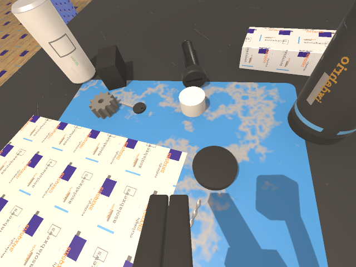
Let me know whether the bolt at (192, 71) is farther from the camera than 180 millimetres. (yes/no) Answer: Yes
How far away does the gear at (103, 105) sit from the point where this was shot? Roughly is fine. Answer: 274 millimetres
Find the distance between the key at (136, 106) and the camera. Roughly is fine. Answer: 284 millimetres
